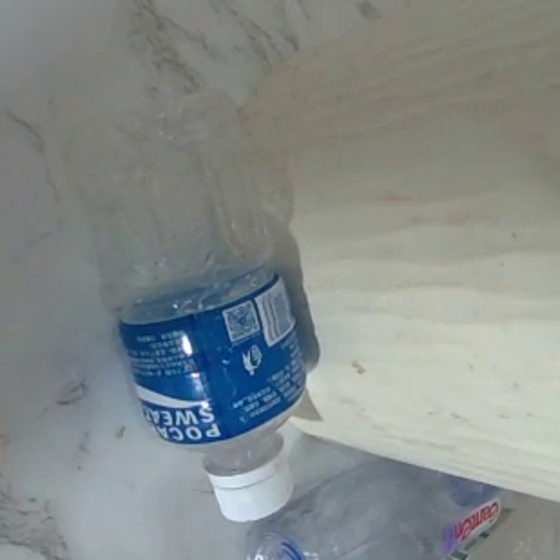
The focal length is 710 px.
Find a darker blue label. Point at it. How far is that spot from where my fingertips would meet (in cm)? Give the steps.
Where the fingertips would meet: pixel (320, 426), depth ≈ 9.5 cm
Darker blue label: pixel (216, 372), depth ≈ 24.1 cm
Ahead = object depth - fingertip depth = 24.1 - 9.5 = 14.6 cm
Right of the fingertips ≈ -3.4 cm
Down from the fingertips ≈ 2.7 cm
Distance = √(ahead² + right² + down²) = √(14.6² + (-3.4)² + 2.7²) = 15.2 cm
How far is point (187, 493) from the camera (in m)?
0.297
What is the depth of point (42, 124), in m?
0.260
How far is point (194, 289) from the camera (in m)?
0.257
